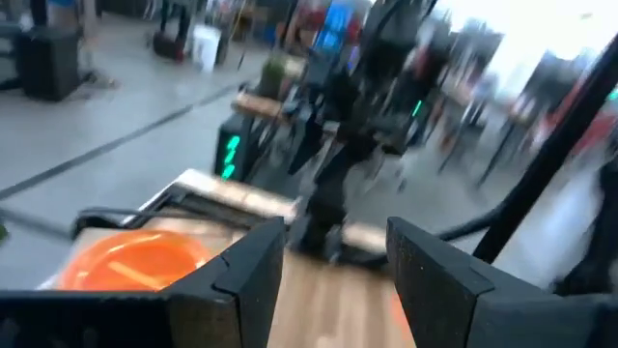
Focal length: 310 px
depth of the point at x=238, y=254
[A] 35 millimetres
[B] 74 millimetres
B

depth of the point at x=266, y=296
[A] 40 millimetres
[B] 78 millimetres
B

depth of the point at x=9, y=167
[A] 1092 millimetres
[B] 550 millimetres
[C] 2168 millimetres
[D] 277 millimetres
C

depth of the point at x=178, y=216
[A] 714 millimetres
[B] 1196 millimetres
A

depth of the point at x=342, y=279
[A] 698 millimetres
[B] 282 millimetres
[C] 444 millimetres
A

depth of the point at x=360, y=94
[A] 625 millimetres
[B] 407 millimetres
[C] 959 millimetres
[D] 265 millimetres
B

